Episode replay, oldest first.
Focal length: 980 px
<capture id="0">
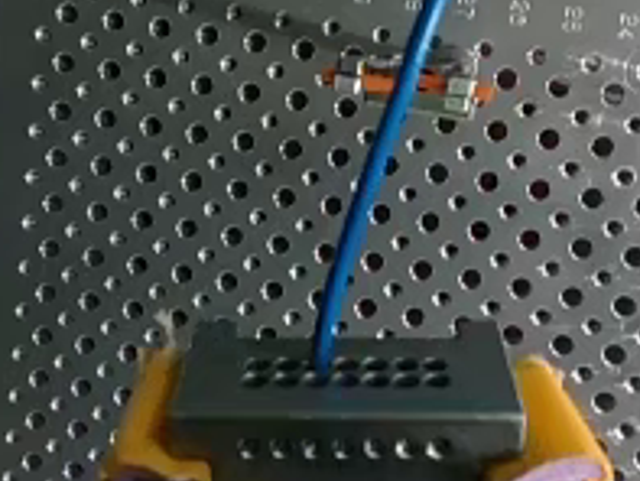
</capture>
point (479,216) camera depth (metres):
0.39
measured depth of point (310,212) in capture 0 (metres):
0.40
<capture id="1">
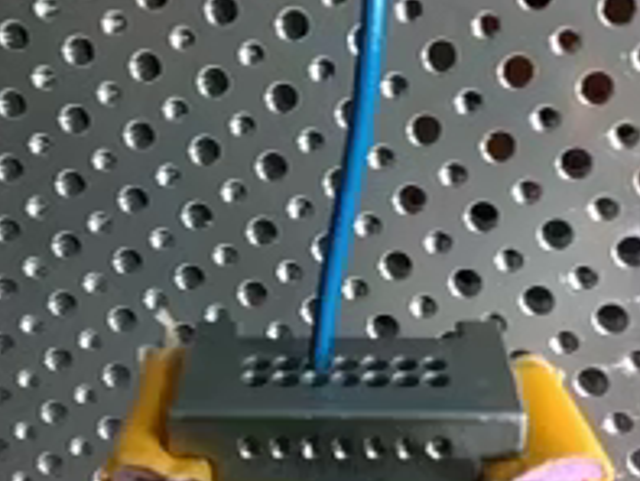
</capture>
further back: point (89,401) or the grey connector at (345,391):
point (89,401)
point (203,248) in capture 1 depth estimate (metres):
0.29
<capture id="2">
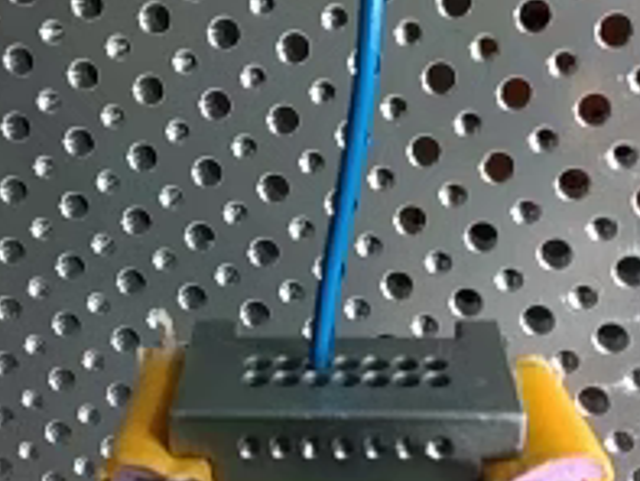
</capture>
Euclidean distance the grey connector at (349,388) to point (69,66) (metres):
0.19
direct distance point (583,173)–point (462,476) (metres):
0.16
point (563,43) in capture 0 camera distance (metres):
0.37
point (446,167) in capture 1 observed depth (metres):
0.27
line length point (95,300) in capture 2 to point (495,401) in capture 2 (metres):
0.21
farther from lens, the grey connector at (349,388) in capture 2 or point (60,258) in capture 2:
point (60,258) in capture 2
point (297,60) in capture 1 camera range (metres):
0.26
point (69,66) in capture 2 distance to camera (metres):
0.28
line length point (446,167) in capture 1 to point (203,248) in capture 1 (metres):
0.08
